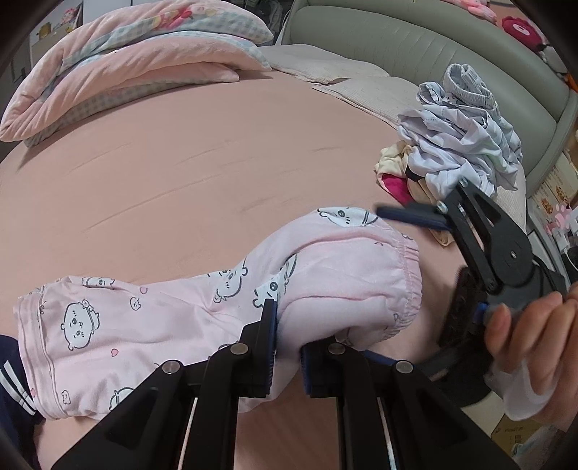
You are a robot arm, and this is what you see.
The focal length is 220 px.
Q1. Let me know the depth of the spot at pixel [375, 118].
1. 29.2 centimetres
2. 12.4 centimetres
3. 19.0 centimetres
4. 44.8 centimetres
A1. 4

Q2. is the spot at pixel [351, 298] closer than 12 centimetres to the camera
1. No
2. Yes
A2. 2

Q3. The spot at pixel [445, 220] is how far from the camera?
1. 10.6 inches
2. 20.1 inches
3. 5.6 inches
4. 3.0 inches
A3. 3

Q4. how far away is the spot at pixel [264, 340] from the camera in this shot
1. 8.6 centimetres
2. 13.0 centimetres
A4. 1

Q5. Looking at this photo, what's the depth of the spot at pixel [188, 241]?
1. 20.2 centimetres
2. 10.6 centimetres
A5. 1

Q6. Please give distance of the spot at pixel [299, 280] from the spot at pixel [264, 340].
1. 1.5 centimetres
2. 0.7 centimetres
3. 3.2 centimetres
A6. 3

